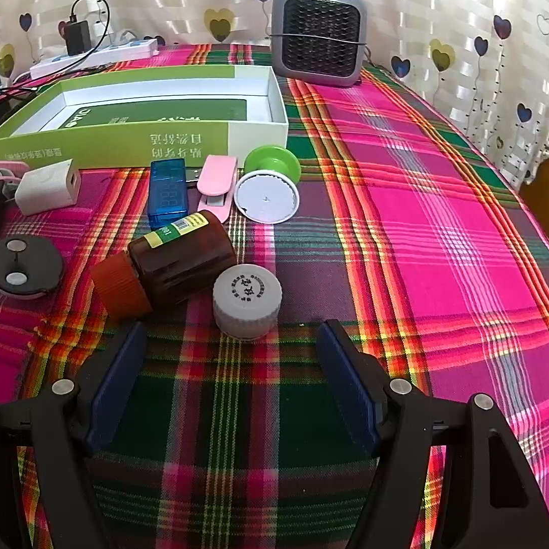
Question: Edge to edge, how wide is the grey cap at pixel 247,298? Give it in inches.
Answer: Somewhere near 1.0 in.

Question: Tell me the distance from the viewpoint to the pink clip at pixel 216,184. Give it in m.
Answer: The depth is 0.156 m.

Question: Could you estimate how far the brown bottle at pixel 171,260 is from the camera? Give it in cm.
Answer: 11.5 cm.

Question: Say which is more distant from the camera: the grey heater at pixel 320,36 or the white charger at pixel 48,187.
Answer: The grey heater sits farther back.

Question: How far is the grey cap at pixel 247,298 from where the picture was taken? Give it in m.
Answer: Its depth is about 0.115 m.

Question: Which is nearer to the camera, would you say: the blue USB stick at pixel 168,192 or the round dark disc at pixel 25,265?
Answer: I'd say the round dark disc.

